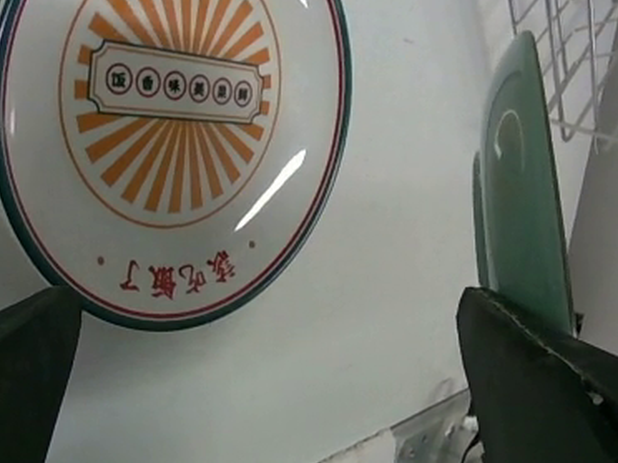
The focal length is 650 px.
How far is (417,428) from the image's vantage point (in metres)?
0.511

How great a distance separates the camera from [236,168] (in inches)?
11.43

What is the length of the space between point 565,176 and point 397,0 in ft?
1.215

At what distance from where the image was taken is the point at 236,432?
0.346 m

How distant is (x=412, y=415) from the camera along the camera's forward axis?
51.2 centimetres

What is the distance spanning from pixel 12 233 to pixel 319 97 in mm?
163

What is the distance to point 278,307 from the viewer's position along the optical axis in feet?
1.141

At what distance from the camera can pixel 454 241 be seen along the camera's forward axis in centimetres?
49.7

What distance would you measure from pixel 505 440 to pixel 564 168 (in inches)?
23.13

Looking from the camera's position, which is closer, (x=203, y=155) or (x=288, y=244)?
(x=203, y=155)

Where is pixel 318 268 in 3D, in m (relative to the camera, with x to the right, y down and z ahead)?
(0.005, 0.021, 0.368)

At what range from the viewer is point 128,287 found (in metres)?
0.251

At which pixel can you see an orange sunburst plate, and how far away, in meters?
[170,88], 0.251 meters

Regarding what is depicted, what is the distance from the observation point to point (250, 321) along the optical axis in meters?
0.333

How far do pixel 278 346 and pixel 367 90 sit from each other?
0.497 feet

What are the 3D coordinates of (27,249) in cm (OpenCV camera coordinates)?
(-9.2, 0.6, 20.9)

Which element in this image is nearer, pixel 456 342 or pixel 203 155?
pixel 203 155

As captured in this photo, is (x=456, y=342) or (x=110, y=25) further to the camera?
(x=456, y=342)
